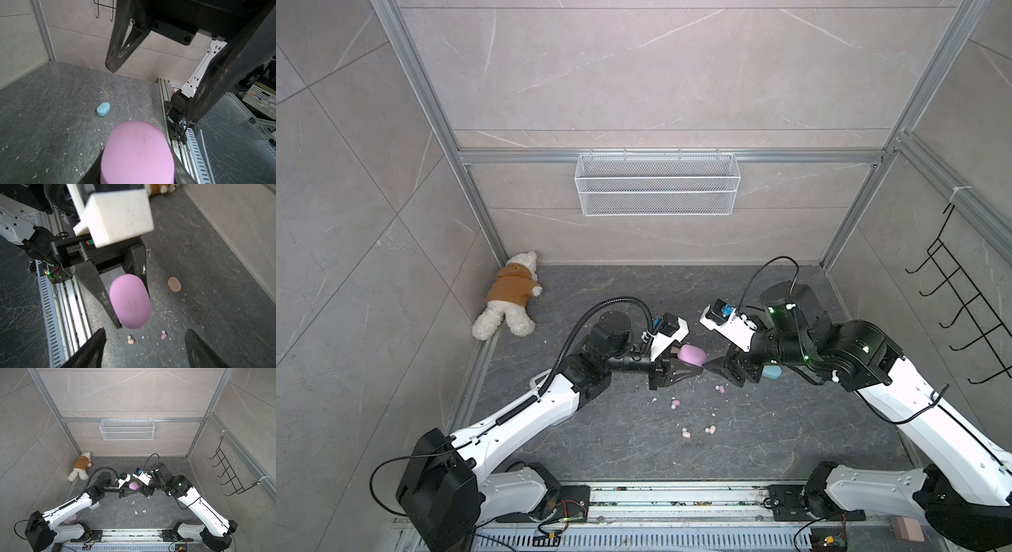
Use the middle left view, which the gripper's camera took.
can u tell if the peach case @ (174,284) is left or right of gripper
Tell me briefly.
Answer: The peach case @ (174,284) lies to the gripper's right.
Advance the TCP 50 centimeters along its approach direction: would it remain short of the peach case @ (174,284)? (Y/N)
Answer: N.
